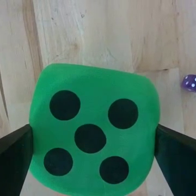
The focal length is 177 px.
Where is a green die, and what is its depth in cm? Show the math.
Location: (93, 128)
Edge pixels: (30, 124), (154, 140)
Span in pixels = √((154 - 30)² + (140 - 124)²) = 125 px
Real span ≈ 6.9 cm
Depth = focal length · real span / span in pixels = 177 · 6.9 / 125 = 9.8 cm
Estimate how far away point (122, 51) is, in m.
0.170
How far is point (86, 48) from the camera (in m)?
0.170
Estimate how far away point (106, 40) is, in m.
0.169
